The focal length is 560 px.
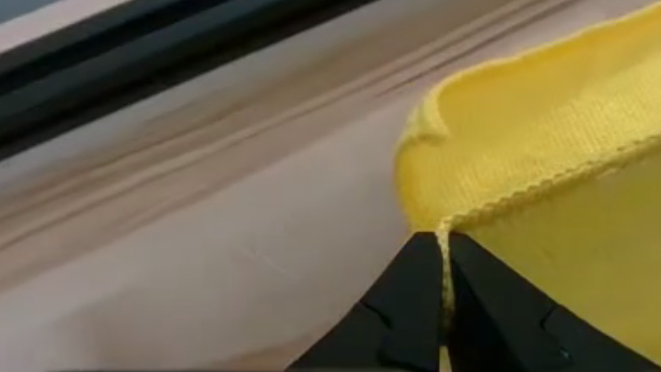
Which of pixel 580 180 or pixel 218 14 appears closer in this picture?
pixel 580 180

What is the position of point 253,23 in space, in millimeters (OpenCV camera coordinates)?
(-22, -47, 164)

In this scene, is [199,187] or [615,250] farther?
[199,187]

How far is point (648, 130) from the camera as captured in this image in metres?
0.135

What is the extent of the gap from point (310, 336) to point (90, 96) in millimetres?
91

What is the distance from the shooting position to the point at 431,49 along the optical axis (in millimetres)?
167

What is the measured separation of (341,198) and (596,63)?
0.259 ft

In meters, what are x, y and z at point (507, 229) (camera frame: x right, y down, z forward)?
(0.044, 0.011, 0.137)

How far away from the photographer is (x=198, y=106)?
172 millimetres

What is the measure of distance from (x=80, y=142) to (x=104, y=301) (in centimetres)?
4.7

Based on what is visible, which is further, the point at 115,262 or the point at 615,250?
the point at 115,262

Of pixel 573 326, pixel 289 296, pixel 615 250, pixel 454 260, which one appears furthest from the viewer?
pixel 289 296

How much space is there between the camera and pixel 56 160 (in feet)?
0.568

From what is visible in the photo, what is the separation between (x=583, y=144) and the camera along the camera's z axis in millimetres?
136

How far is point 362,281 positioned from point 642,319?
0.071 m

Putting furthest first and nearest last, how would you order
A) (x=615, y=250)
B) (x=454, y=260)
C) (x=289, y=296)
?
(x=289, y=296), (x=615, y=250), (x=454, y=260)

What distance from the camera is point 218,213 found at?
16.3cm

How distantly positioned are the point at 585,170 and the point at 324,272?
0.074m

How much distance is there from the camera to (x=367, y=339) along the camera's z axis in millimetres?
65

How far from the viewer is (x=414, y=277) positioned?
0.272ft

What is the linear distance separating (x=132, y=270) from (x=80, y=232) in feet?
0.063

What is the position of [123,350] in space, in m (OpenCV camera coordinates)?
(-0.054, 0.043, 0.157)

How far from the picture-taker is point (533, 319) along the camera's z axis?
0.068 meters
